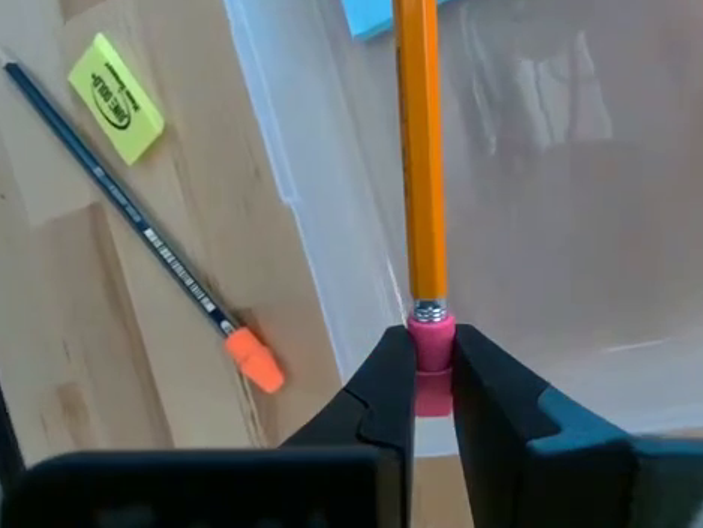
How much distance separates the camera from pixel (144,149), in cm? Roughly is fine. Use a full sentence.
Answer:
Looking through the camera, pixel (144,149) is about 18 centimetres away.
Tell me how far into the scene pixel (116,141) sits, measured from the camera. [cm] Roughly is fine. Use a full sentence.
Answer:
Pixel (116,141) appears at a camera distance of 19 centimetres.
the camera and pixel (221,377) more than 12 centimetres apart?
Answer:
Yes.
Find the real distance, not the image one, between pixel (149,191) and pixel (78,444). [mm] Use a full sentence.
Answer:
The distance separating pixel (149,191) and pixel (78,444) is roughly 120 millimetres.
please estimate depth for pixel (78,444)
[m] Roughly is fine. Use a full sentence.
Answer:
Pixel (78,444) lies at roughly 0.22 metres from the camera.
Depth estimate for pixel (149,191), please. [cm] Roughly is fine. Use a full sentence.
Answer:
The distance from the camera to pixel (149,191) is 19 centimetres.
